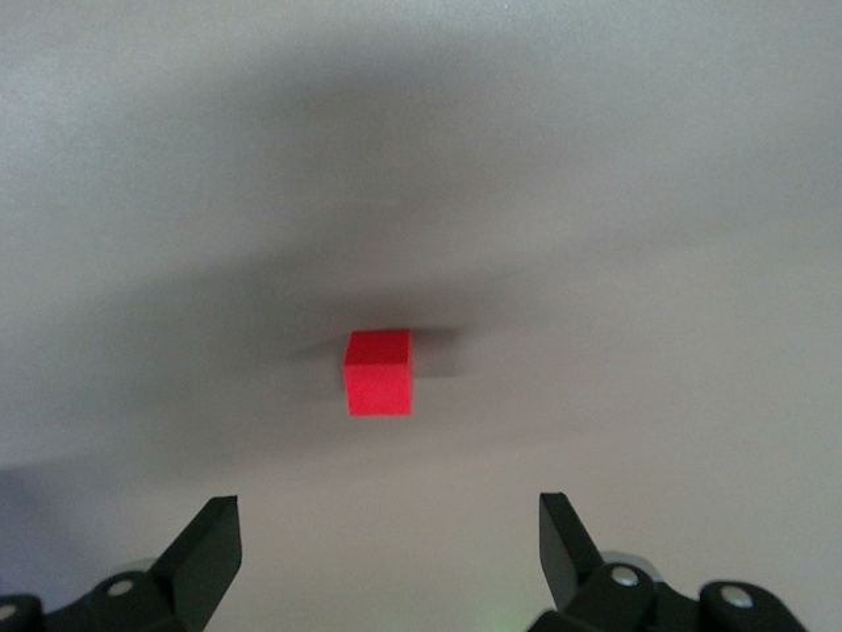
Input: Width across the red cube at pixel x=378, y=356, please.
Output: Probably around 3.7 cm.
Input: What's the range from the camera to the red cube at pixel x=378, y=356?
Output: Roughly 27.7 cm.
